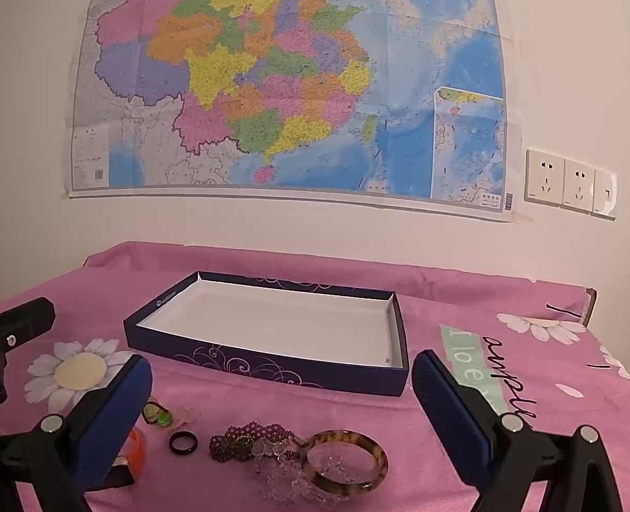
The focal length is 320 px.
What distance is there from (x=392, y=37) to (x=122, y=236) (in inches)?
25.82

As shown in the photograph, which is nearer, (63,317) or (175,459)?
(175,459)

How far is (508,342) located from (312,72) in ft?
1.627

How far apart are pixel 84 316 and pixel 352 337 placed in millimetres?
359

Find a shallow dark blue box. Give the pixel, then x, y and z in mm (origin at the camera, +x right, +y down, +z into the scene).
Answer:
(268,364), at (-41, 98, 278)

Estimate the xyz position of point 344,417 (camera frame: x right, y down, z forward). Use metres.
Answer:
(0.027, 0.134, 0.242)

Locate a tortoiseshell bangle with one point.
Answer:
(344, 465)

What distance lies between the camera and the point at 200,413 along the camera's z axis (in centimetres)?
23.0

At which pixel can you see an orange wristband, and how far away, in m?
[135, 450], 0.166 m

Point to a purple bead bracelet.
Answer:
(250, 442)

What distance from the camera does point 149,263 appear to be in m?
0.566

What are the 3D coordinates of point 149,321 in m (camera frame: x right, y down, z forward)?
(-0.198, 0.079, 0.343)

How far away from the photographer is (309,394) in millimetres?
269

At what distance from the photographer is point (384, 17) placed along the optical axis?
42.3 centimetres

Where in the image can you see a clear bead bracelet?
[286, 478]

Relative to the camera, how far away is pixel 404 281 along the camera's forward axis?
51.0 centimetres

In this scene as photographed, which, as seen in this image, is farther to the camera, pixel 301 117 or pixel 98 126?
pixel 98 126

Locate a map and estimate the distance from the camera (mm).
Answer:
[289, 63], 466 mm

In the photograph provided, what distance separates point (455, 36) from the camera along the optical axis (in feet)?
1.360

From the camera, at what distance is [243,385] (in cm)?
27.3

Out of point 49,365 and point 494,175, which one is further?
point 494,175

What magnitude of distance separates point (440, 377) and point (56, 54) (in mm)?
1005

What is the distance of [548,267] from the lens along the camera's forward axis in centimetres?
48.6
